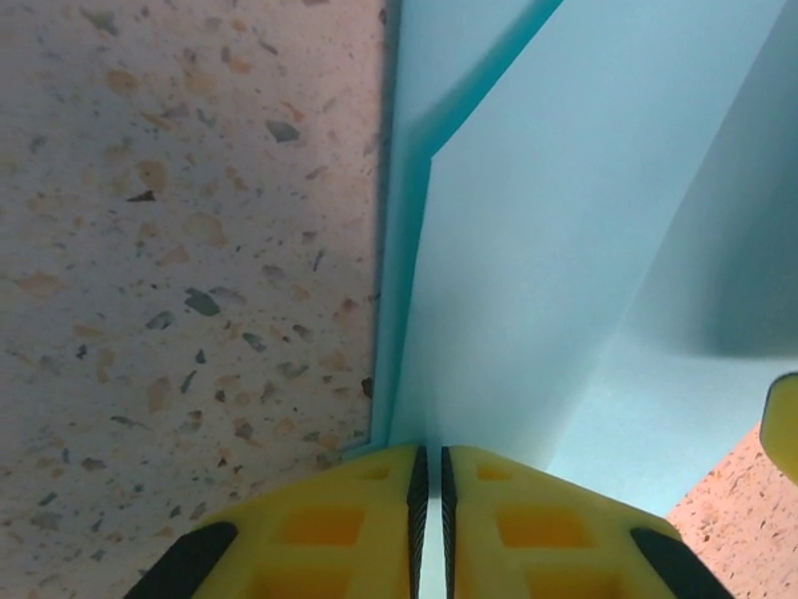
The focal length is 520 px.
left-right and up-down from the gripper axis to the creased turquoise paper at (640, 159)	4 cm right, 5 cm up
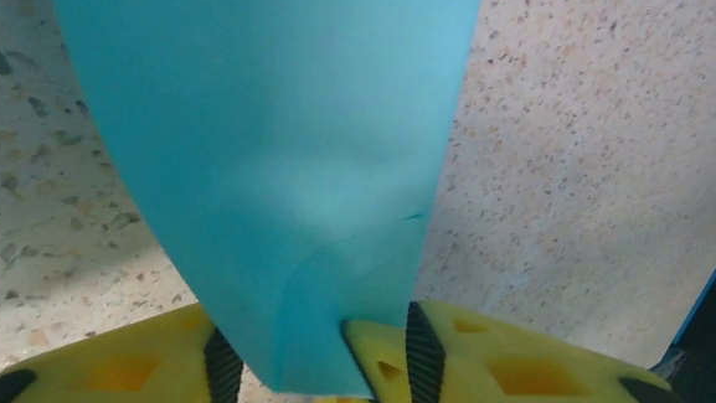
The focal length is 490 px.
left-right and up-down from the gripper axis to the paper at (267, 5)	1 cm left, 5 cm up
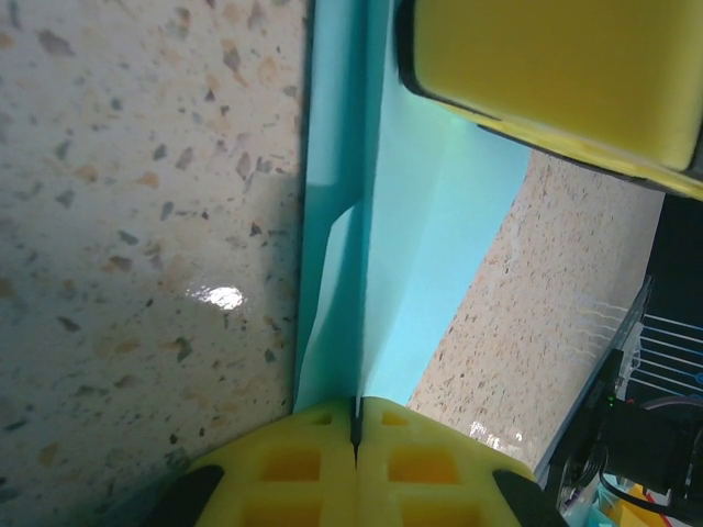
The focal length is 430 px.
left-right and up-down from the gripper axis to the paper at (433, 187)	2 cm right, 4 cm up
